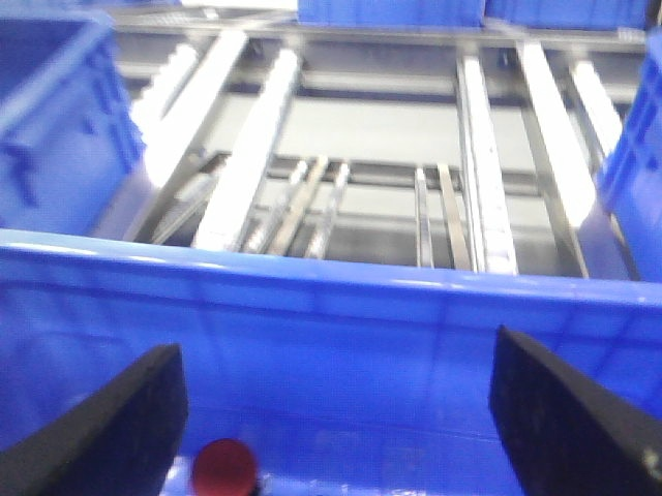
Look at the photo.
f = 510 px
[INFO] offset from gripper axis to the red button: 6 centimeters left; 15 centimeters down.
[INFO] side shift to align with the blue crate seen at column 69, row 138: 24 centimeters left.
[INFO] the red button forward distance from tips along the tool axis: 13 centimeters.
[INFO] the blue crate seen at column 69, row 138 offset from the jaw tips along pointing direction: 37 centimeters.
